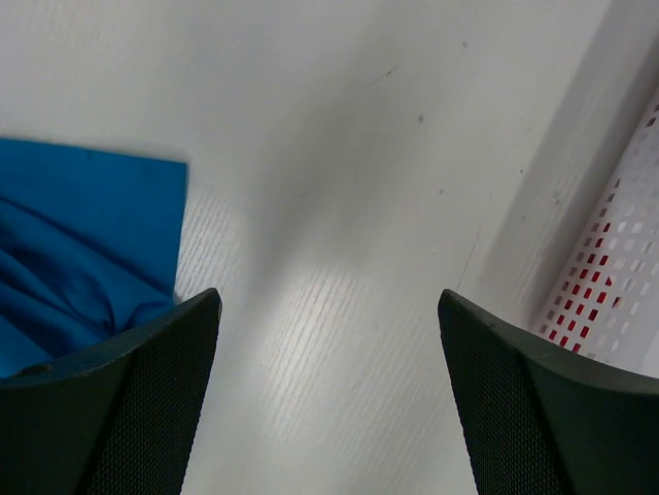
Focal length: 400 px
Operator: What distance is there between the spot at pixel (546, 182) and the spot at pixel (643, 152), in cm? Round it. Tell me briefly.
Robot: roughly 5 centimeters
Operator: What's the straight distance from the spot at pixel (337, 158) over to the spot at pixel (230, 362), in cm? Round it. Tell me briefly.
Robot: Approximately 15 centimeters.
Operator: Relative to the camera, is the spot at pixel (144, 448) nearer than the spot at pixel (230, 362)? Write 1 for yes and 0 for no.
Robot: 1
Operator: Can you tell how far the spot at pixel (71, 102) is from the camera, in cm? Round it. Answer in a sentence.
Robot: It's 22 centimeters away.
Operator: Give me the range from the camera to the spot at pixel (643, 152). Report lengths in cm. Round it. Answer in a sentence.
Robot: The spot at pixel (643, 152) sits about 24 centimeters away.
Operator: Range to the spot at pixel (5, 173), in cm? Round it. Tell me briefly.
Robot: 22 centimeters from the camera.
